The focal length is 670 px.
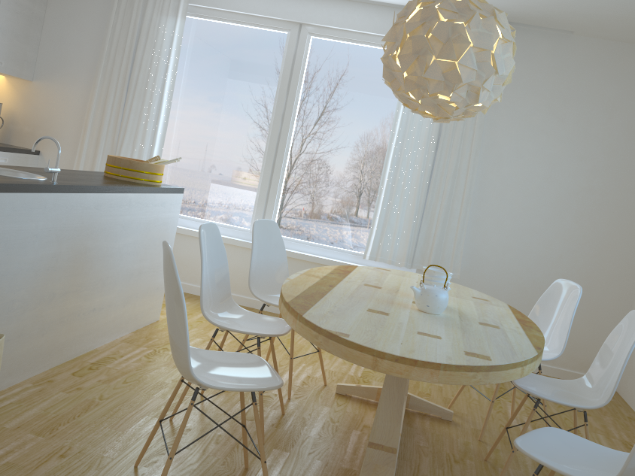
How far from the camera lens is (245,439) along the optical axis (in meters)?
2.75

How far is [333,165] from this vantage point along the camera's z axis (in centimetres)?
564

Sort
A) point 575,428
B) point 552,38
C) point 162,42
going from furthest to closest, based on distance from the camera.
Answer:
point 162,42, point 552,38, point 575,428

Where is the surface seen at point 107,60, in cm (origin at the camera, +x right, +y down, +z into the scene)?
(-184, -156, 579)

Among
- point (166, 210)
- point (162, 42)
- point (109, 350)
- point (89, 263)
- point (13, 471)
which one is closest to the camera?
point (13, 471)

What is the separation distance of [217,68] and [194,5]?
58 cm

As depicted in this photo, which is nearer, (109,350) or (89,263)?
(89,263)

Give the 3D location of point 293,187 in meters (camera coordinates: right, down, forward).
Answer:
(-0.20, -0.43, 5.71)

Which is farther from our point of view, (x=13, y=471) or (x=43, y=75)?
(x=43, y=75)

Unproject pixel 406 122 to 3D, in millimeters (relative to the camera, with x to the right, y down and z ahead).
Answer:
(731, -950, 5388)

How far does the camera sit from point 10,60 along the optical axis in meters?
5.63

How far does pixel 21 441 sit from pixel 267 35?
3.98m

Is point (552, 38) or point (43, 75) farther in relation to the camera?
point (43, 75)

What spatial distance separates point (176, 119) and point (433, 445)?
3.69 meters

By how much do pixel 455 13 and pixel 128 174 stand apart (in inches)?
95.5

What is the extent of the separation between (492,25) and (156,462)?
2293 mm

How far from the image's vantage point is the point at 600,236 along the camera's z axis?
17.0 feet

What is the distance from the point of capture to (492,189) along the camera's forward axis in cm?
532

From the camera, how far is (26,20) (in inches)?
225

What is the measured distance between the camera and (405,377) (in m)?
2.12

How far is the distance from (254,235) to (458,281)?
7.10ft

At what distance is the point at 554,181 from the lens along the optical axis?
17.2 feet

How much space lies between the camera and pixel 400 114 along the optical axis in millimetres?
5352
